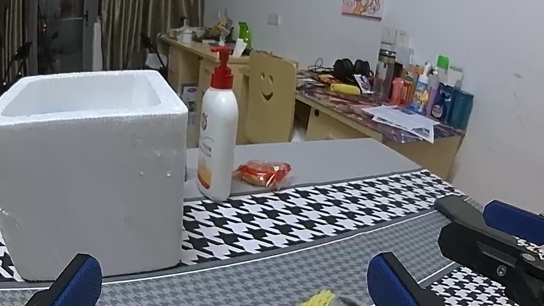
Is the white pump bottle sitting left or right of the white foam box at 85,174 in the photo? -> right
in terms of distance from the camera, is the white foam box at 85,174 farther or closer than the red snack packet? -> closer
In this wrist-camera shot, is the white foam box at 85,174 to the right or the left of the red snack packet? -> left
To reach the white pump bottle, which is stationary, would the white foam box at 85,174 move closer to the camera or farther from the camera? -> farther
